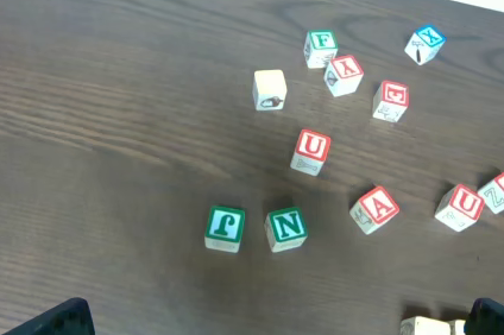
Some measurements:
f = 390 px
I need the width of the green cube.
1.2 in

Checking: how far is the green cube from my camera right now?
13.0 in

